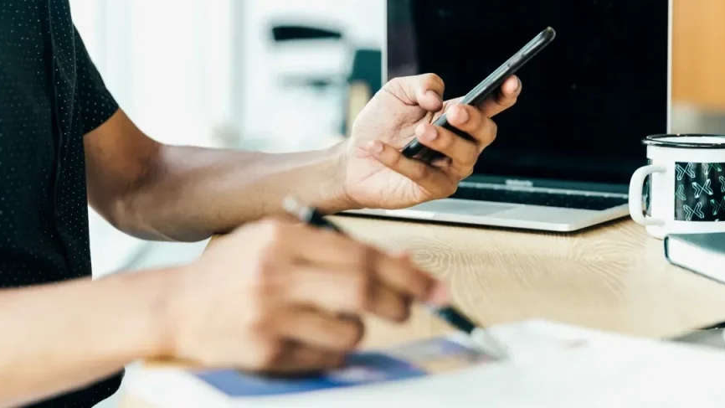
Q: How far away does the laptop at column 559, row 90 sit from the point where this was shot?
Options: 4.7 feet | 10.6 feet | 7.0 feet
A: 4.7 feet
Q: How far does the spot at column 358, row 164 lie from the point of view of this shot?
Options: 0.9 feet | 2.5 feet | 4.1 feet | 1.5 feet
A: 4.1 feet
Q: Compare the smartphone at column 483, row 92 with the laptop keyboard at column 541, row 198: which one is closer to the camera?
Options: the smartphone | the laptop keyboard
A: the smartphone
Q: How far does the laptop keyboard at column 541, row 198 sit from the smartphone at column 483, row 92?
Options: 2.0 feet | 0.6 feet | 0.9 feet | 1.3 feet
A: 0.9 feet
